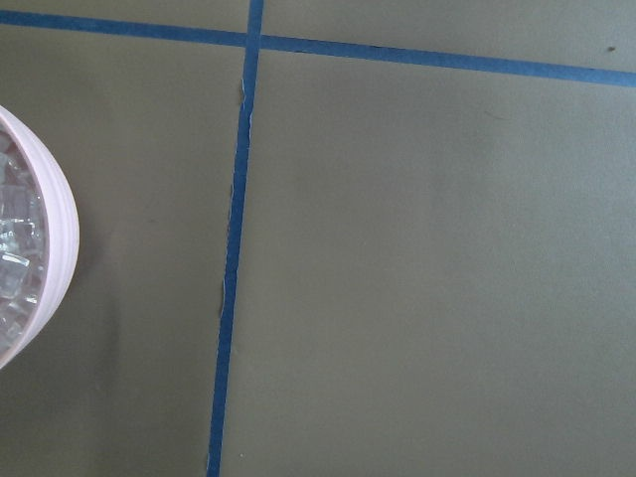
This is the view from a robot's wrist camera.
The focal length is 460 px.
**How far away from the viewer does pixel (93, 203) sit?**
roughly 34.4 cm

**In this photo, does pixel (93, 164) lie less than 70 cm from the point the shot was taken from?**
yes

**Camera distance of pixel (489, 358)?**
roughly 35.1 cm

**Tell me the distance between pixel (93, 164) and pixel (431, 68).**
roughly 26.0 cm

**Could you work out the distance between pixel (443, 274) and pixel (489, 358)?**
roughly 7.4 cm

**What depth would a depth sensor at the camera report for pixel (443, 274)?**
roughly 34.7 cm

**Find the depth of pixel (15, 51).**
roughly 33.8 cm

